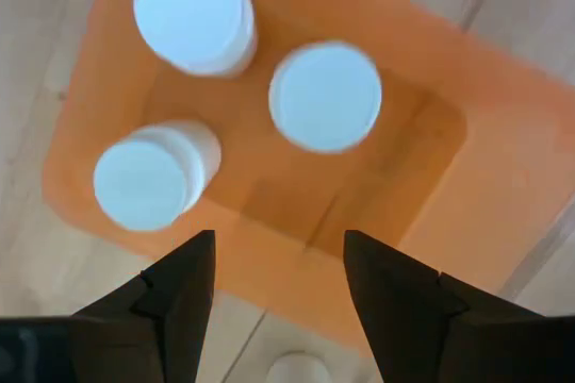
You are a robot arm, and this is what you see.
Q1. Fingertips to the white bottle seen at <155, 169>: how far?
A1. 5.5 cm.

